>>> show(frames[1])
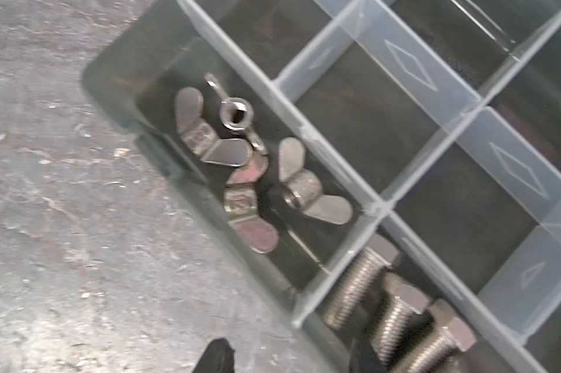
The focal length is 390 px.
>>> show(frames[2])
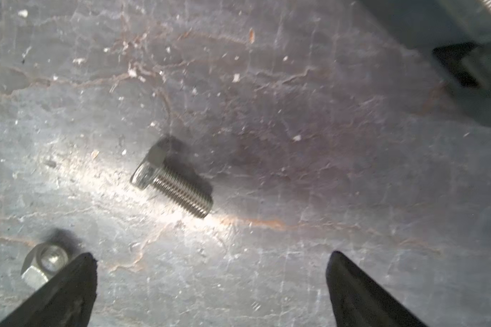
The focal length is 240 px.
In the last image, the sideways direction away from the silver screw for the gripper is right.
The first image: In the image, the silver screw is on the right.
